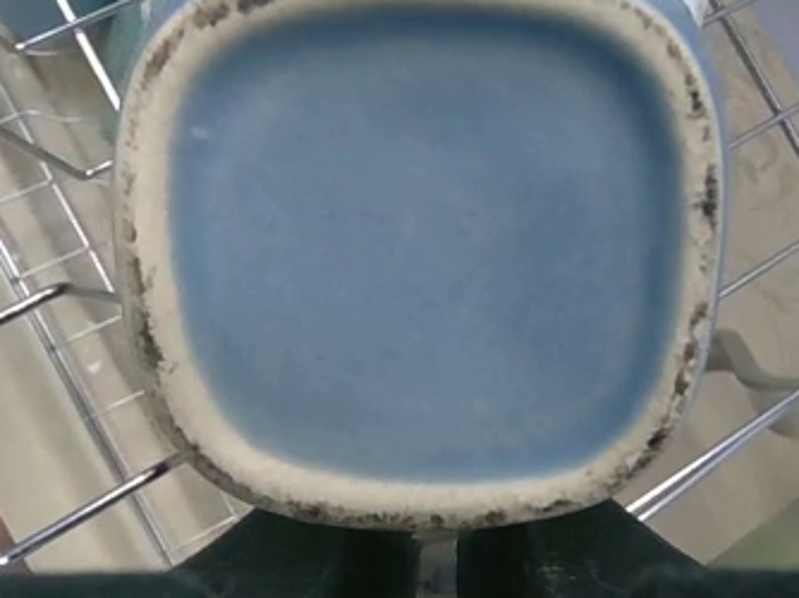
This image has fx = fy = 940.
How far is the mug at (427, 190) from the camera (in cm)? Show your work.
Real size: about 4.9 cm
Edge pixels: (116, 190), (723, 190)
Apparent size = 723 - 116 = 607 px
Distance from the camera = focal length * real size / apparent size = 940 * 4.9 / 607 = 7.6 cm
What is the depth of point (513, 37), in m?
0.075
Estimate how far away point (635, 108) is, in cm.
7.6
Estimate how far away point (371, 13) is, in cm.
7.3
